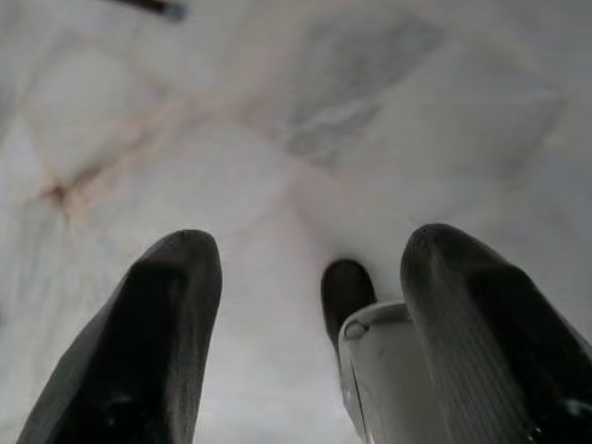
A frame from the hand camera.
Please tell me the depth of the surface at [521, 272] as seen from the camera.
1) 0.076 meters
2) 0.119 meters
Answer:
1) 0.076 meters
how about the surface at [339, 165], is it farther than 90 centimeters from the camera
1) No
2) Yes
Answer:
1) No
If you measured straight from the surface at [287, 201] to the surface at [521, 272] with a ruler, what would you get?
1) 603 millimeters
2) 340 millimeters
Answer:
1) 603 millimeters
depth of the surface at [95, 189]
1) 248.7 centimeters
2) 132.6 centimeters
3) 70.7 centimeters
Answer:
3) 70.7 centimeters
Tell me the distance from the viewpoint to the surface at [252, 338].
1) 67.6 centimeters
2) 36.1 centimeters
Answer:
1) 67.6 centimeters
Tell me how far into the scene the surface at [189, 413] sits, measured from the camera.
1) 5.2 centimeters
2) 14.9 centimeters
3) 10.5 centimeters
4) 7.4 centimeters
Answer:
4) 7.4 centimeters
